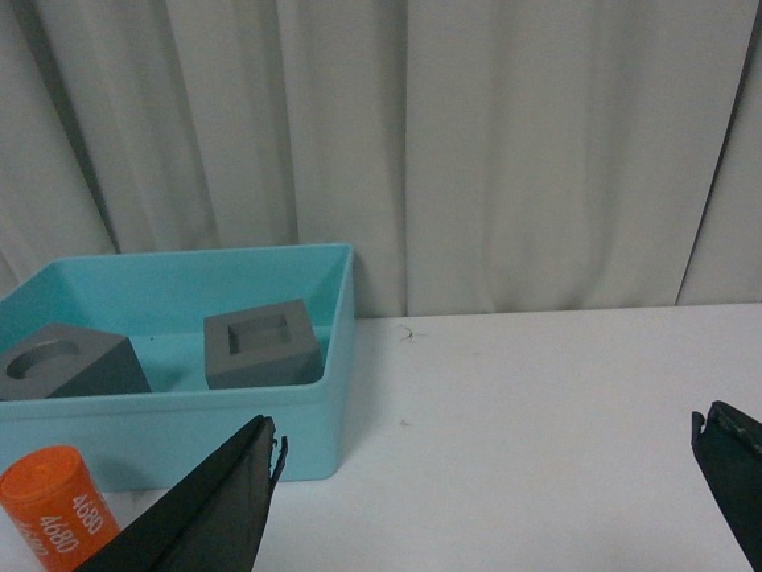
(1) If the square-recess cube seen at (262, 345) were pushed toward the left edge of the photo, would it get horizontally farther from the orange cylinder seen at (50, 500)?
Solution: No.
(2) In a mirrored, selfie-style preview of this shot, which way from the orange cylinder seen at (50, 500) is the square-recess cube seen at (262, 345): left or right?
Solution: Left.
